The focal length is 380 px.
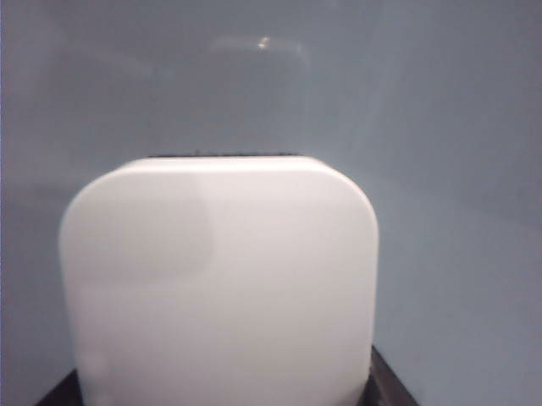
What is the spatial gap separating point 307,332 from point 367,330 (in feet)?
0.041

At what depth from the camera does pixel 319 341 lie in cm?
8.1

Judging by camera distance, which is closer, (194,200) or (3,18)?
(194,200)

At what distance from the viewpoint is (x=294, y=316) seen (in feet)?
0.262

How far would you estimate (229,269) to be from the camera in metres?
0.076

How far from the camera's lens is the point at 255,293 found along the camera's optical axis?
78mm

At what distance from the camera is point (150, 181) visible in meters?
0.071

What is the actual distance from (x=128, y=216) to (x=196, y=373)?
0.116 ft

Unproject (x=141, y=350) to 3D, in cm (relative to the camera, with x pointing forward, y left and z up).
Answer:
(7.8, 2.7, -3.0)

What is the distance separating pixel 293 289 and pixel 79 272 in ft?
0.135

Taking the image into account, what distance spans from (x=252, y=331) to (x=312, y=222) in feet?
0.085

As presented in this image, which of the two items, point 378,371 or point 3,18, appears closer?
point 378,371

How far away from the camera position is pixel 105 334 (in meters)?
0.076

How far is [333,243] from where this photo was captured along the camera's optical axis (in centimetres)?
7.7

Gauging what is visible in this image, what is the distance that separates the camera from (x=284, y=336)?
0.080 meters

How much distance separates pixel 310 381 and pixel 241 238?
35mm

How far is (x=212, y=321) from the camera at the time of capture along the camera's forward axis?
0.256 feet

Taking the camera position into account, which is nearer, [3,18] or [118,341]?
[118,341]

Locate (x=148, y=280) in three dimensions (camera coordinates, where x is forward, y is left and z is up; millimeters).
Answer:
(75, 25, -15)

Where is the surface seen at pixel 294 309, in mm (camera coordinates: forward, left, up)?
(79, -4, -22)
